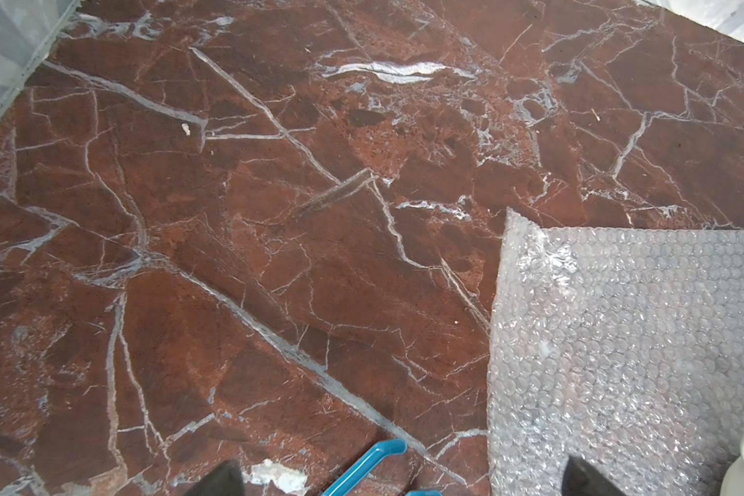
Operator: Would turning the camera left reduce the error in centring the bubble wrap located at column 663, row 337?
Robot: no
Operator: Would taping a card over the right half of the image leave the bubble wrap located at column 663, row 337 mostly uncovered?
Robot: no
